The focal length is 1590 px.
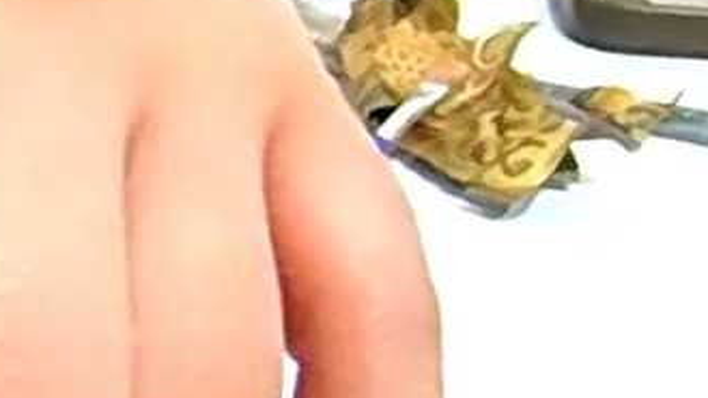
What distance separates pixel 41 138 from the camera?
0.137m

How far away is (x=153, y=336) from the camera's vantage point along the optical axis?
140mm

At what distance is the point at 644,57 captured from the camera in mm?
423

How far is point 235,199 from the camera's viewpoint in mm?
152

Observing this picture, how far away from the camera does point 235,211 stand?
5.96 inches

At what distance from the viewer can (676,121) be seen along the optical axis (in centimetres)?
37.4

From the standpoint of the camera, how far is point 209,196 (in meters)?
0.149

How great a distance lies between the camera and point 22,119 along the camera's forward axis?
0.446ft

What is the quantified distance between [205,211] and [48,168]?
0.018 metres

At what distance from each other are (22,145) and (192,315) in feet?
0.072

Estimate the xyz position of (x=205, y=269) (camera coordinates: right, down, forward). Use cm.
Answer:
(-1.4, 0.7, 14.6)

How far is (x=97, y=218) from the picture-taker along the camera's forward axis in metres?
0.138

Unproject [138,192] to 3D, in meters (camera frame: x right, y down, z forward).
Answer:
(-0.019, -0.001, 0.143)

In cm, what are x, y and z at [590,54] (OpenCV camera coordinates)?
(6.4, -3.9, 42.7)
